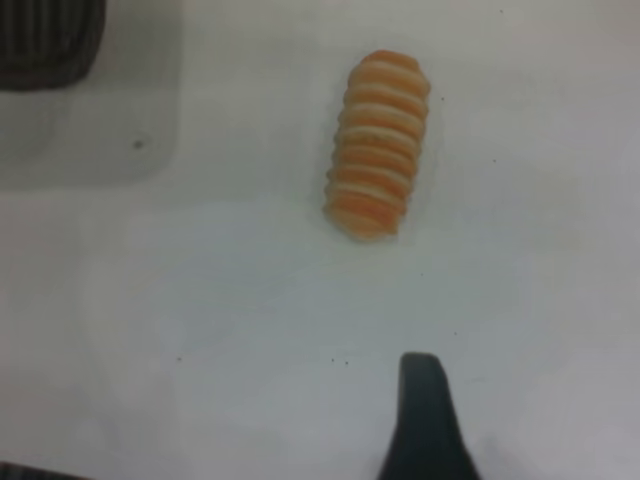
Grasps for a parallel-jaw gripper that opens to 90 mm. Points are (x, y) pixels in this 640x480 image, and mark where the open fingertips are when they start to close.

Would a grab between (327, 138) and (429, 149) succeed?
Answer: Yes

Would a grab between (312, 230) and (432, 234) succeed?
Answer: No

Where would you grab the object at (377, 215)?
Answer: [[320, 140], [433, 158]]

